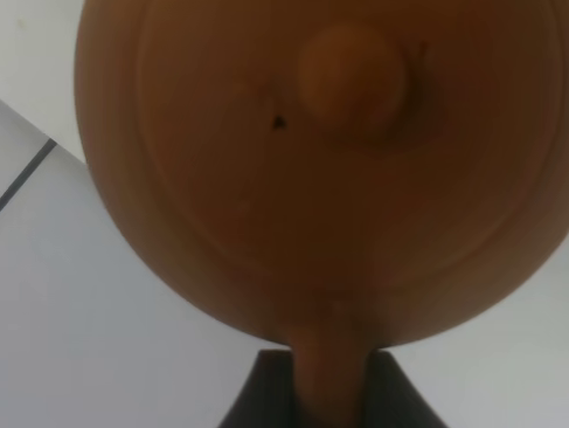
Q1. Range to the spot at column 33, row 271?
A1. Roughly 36.6 cm.

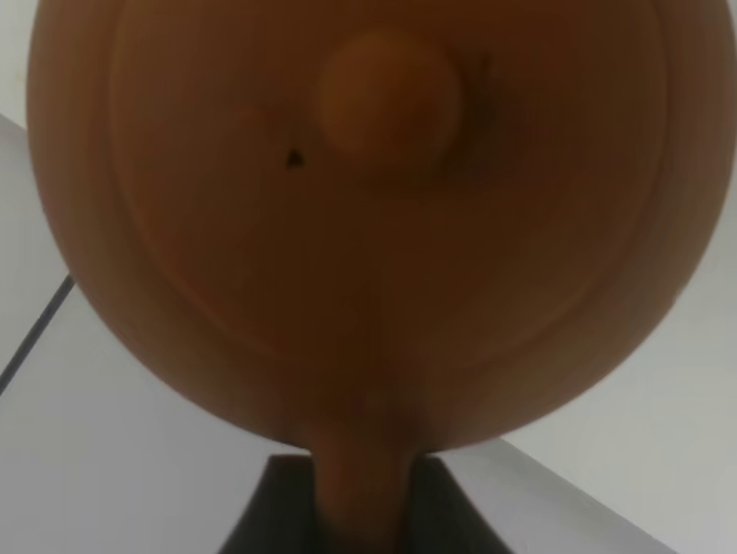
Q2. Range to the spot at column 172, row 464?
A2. Roughly 38.5 cm.

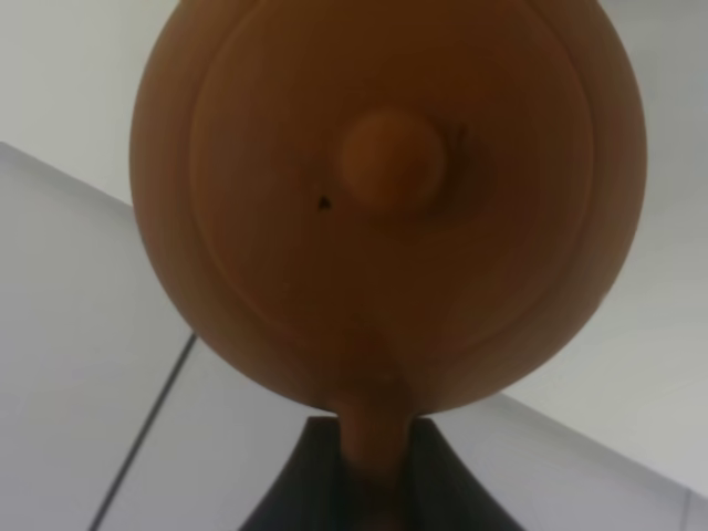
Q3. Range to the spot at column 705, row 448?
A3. Roughly 38.8 cm.

